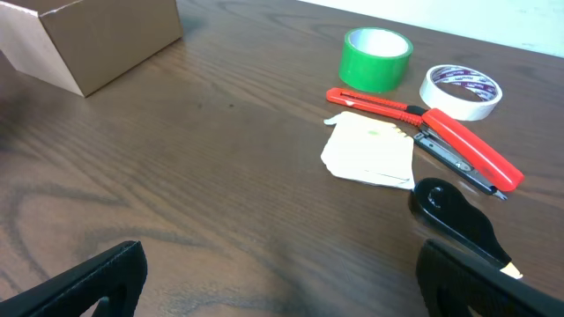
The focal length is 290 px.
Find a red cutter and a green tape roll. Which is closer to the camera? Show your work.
Red cutter: pixel (445, 139), depth: about 28.0 cm
Green tape roll: pixel (363, 60), depth: about 35.1 cm
Depths: 28.0 < 35.1
Answer: red cutter
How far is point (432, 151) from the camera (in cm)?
29.6
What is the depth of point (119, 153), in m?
0.292
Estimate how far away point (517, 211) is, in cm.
26.0
